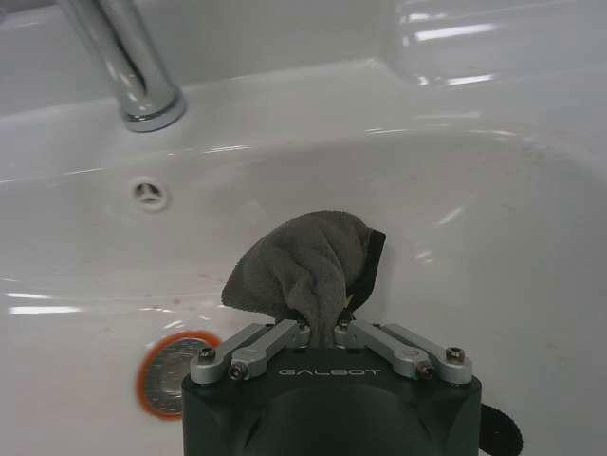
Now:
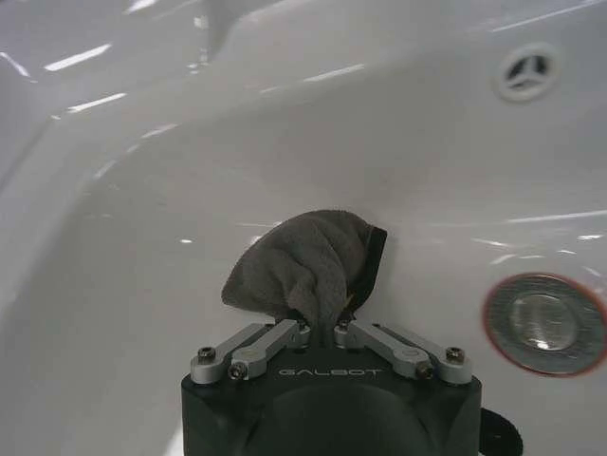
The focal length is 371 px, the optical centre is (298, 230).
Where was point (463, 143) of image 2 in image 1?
[115, 228]
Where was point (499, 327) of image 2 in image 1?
[143, 373]
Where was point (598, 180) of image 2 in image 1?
[211, 260]
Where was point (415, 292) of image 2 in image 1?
[92, 346]
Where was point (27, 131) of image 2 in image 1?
out of view
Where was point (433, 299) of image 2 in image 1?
[104, 352]
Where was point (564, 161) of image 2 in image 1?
[187, 246]
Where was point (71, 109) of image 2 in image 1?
out of view
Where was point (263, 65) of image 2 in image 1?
out of view
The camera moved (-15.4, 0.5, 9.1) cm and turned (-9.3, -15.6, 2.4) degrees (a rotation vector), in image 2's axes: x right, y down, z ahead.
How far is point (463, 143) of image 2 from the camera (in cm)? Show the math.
In image 1: (115, 228)
Lens distortion: small
Without the rotation = (115, 228) rotated by (9.3, 15.6, -2.4) degrees = (226, 175)
Disparity in x = 226 − 463 = -237 px
Pixels from centre = 226 − 298 = -72 px
Depth = (focal length × move right − pixels from centre × move ahead) / disparity = (371 × (-15.4) − (-72) × 9.1) / (-237) = (-5713.4 − (-655.2)) / (-237) = -5058.2 / (-237) = 21.3 cm
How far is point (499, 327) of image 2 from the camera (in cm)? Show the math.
In image 1: (143, 373)
Lens distortion: small
Without the rotation = (143, 373) rotated by (9.3, 15.6, -2.4) degrees = (261, 304)
Disparity in x = 261 − 499 = -238 px
Pixels from centre = 261 − 298 = -37 px
Depth = (focal length × move right − pixels from centre × move ahead) / disparity = (371 × (-15.4) − (-37) × 9.1) / (-238) = (-5713.4 − (-336.7)) / (-238) = -5376.7 / (-238) = 22.6 cm
